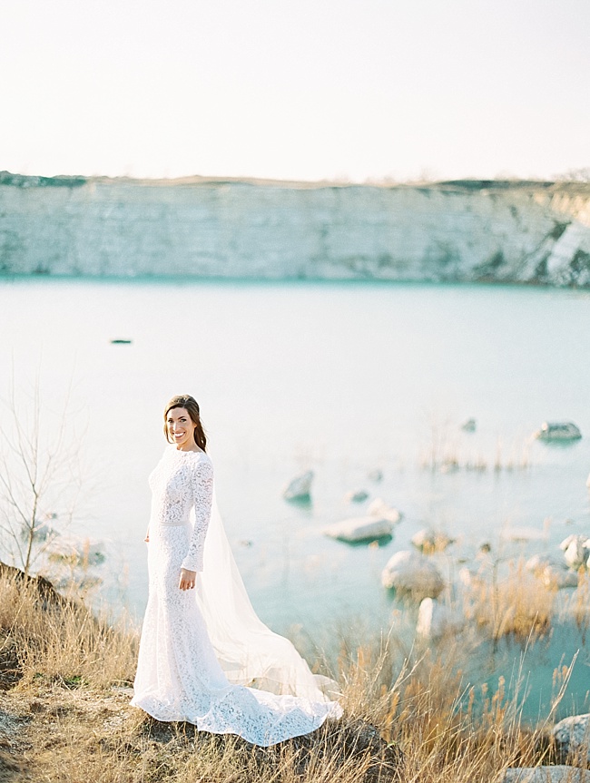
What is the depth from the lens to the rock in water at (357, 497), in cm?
1361.7
